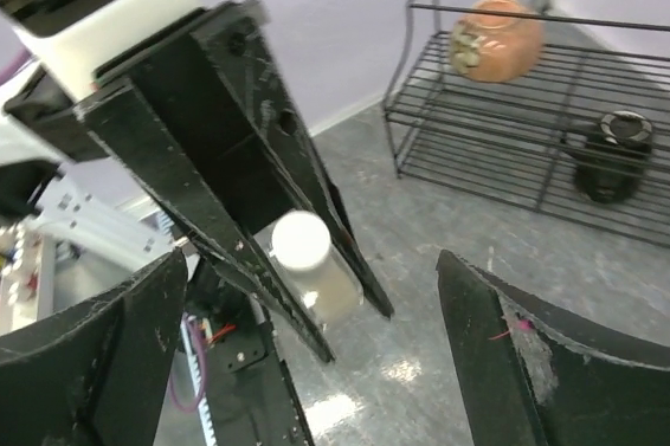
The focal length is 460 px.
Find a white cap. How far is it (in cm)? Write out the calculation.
Pixel: (301, 238)
Opposite edges: (271, 241), (330, 241)
Span in pixels = 330 - 271 = 59 px
Real span ≈ 2.0 cm
Depth = focal length · real span / span in pixels = 460 · 2.0 / 59 = 15.6 cm
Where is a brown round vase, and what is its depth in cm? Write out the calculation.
Pixel: (493, 47)
Opposite edges: (451, 40), (542, 40)
Span in pixels = 542 - 451 = 91 px
Real span ≈ 11.8 cm
Depth = focal length · real span / span in pixels = 460 · 11.8 / 91 = 59.6 cm
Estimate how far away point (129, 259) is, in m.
0.54
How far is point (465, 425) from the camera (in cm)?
54.7
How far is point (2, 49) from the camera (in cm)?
62.9
